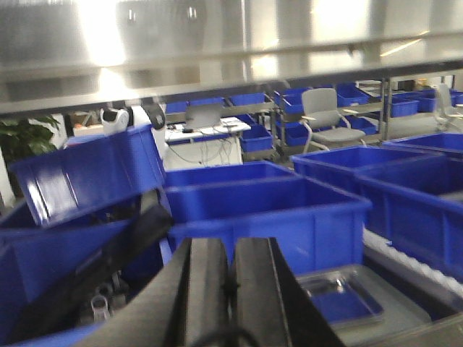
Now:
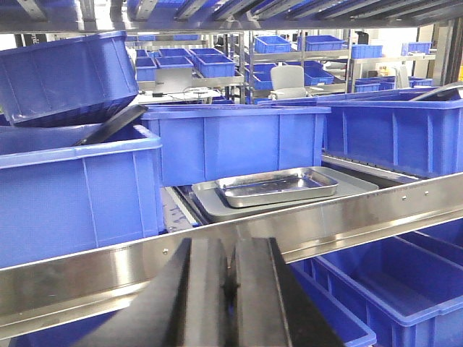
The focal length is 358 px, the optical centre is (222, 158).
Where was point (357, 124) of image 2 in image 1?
[402, 211]
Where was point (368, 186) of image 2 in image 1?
[421, 314]
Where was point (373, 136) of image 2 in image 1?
[421, 230]
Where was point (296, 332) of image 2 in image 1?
on the gripper
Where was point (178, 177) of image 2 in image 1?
hidden
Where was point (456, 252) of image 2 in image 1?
out of view
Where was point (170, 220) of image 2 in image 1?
out of view
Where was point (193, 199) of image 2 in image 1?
hidden
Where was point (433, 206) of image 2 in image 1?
out of view
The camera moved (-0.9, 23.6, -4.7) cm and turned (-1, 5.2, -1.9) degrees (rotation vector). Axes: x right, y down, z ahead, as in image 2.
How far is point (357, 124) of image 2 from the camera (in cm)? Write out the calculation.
In image 1: (402, 211)
Lens distortion: small
Corrected for the turn = (402, 211) rotated by (1, -5.2, 1.9) degrees = (361, 208)
Parallax in y = 208 - 124 = 84 px
Pixels from centre = 208 - 158 = 50 px
Depth = (focal length * move down - pixels from centre * move ahead) / parallax = (358 * 23.6 - 50 * (-4.7)) / 84 = (8448.8 - (-235)) / 84 = 8683.8 / 84 = 103.4 cm
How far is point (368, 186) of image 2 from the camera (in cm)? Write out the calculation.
In image 1: (421, 314)
Lens distortion: small
Corrected for the turn = (421, 314) rotated by (1, -5.2, 1.9) degrees = (374, 306)
Parallax in y = 306 - 186 = 120 px
Pixels from centre = 306 - 158 = 148 px
Depth = (focal length * move down - pixels from centre * move ahead) / parallax = (358 * 23.6 - 148 * (-4.7)) / 120 = (8448.8 - (-695.6)) / 120 = 9144.4 / 120 = 76.2 cm
